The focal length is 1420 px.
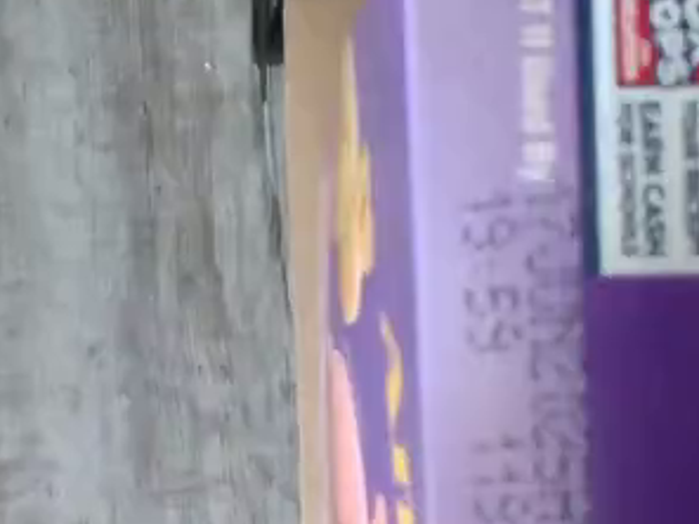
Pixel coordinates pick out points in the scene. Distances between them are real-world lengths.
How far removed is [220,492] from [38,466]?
0.159 ft

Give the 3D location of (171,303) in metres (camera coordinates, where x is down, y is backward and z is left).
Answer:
(0.011, -0.377, 0.047)

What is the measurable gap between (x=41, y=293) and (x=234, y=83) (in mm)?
76

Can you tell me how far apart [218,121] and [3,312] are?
0.08 m

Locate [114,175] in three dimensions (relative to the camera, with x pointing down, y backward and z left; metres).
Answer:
(-0.023, -0.375, 0.063)

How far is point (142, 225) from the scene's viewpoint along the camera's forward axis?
376 millimetres

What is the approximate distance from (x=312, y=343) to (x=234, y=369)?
75mm

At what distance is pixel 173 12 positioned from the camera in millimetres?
376

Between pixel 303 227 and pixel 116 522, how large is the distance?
4.48 inches

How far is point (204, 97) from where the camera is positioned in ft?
1.24

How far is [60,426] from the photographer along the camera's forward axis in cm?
37.4

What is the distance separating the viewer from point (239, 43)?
0.38 meters

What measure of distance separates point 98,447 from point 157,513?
23 mm

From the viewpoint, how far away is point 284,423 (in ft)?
1.25

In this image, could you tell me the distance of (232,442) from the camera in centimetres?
37.9

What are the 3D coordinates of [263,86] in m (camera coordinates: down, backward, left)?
(-0.047, -0.379, 0.023)

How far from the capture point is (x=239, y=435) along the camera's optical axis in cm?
37.9

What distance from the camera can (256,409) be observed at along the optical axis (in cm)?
37.9
